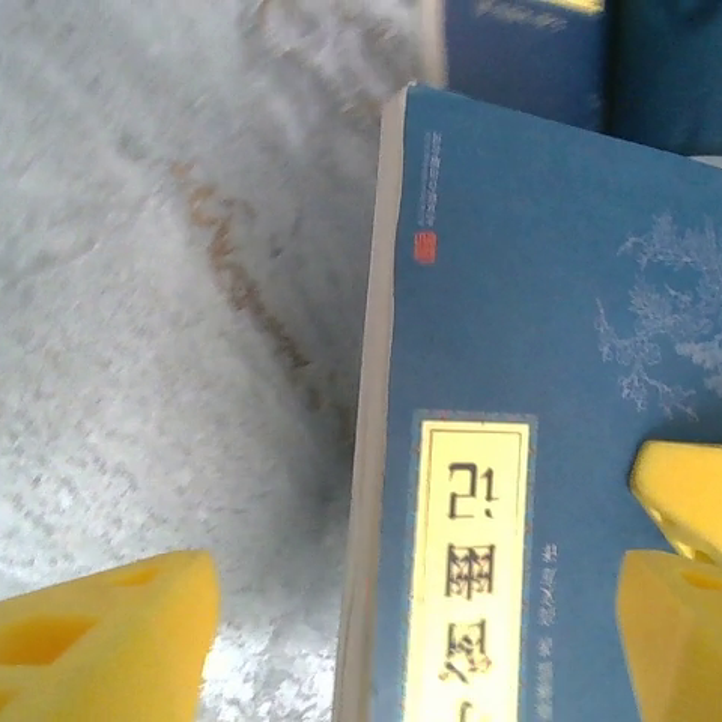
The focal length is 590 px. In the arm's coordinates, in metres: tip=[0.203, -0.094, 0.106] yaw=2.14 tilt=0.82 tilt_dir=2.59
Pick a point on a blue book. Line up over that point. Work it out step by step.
Blue book: at (563, 316)
Spot straight below the gripper: (170, 456)
Error right in the image ≈ 0.072 m
Error up in the image ≈ 0.038 m
Image right, in the arm's axes = (cos(yaw), sin(yaw)) = (cos(2.14), sin(2.14)) = (-0.539, 0.842)
Image up, in the arm's axes = (-sin(yaw), cos(yaw)) = (-0.842, -0.539)
Move = error right * image right + error up * image up = 0.072 * (-0.539, 0.842) + 0.038 * (-0.842, -0.539) = (-0.071, 0.040) m
New position = tip + move = (0.203, -0.094) + (-0.071, 0.040) = (0.132, -0.054) m
Distance to move = sqrt((-0.071)^2 + 0.040^2) = 0.081 m
Lined up before the move (within 0.02 m)? 0.081 >= 0.02, so no
